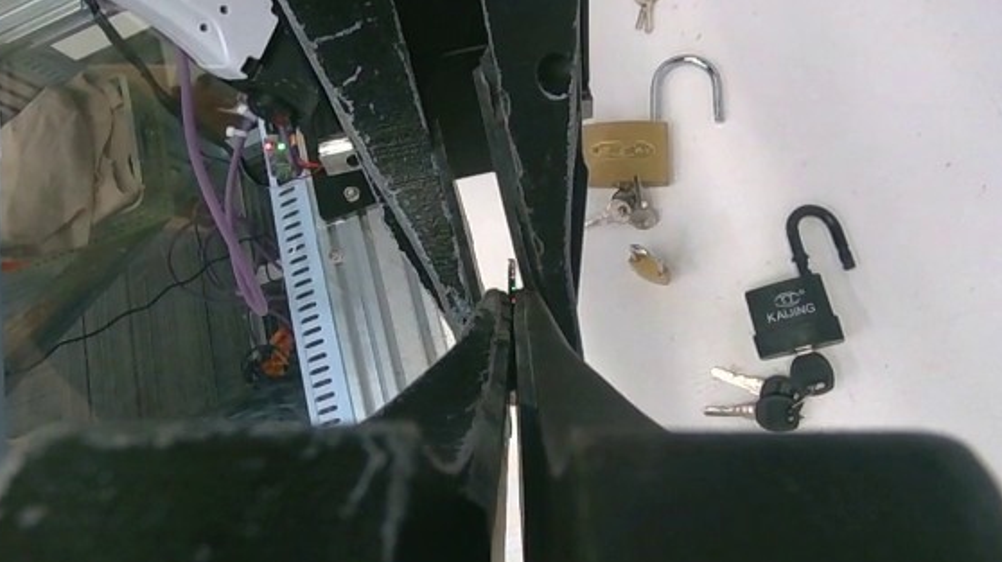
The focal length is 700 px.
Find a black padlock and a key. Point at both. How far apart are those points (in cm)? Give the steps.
Black padlock: pixel (792, 313), depth ≈ 47.4 cm
Key: pixel (776, 413), depth ≈ 47.3 cm
Gap in the image plane ≈ 6.9 cm
Depth gap = 47.4 - 47.3 = 0.1 cm
Total distance = sqrt(gap in the image plane^2 + depth gap^2) = sqrt(6.9^2 + 0.1^2) = 6.9 cm
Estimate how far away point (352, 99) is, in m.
0.138
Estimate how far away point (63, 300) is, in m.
0.857
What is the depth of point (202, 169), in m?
0.514
